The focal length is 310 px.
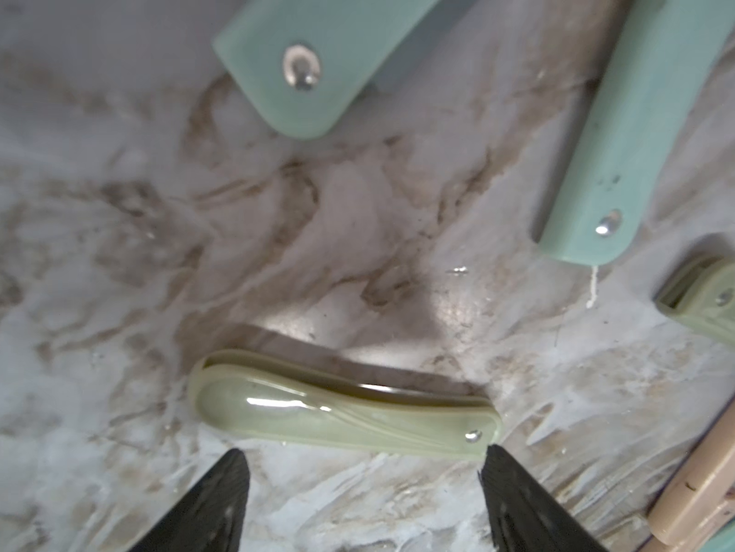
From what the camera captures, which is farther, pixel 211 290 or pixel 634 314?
pixel 634 314

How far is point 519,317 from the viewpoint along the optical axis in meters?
0.096

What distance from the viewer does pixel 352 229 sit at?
0.254 ft

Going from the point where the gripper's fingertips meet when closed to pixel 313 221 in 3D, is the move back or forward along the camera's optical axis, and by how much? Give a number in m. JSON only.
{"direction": "back", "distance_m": 0.018}

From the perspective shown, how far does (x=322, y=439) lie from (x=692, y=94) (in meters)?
0.119

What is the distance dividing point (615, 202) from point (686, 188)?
32 millimetres

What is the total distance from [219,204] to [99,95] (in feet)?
0.088

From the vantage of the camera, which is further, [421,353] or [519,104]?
[421,353]

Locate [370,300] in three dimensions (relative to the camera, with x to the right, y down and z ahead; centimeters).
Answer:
(0.1, 0.7, 8.6)

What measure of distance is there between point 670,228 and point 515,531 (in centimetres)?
8.9

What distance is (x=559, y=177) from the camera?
0.079m

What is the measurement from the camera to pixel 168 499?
0.108 meters

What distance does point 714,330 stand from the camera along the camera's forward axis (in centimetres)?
9.8

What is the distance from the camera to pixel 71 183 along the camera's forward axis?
6.5 centimetres

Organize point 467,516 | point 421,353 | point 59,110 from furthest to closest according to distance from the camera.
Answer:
point 467,516
point 421,353
point 59,110

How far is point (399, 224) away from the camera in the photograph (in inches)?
3.09

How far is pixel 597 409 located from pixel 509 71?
0.394 ft

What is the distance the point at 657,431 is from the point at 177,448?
0.191m

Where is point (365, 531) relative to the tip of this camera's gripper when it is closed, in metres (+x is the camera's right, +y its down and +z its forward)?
(0.000, 0.052, 0.039)

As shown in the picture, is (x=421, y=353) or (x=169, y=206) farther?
(x=421, y=353)

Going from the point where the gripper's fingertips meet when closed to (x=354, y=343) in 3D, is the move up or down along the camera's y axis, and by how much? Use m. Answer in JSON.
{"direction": "up", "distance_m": 0.035}

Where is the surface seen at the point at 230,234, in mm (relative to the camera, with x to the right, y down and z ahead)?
(-33, -9, 74)

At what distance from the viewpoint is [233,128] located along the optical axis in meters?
0.065

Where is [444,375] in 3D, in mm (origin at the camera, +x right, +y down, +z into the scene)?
(26, 31, 102)

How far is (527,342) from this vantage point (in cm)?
10.1

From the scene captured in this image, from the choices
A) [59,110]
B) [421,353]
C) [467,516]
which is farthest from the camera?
[467,516]

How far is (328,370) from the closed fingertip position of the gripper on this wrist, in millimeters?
29
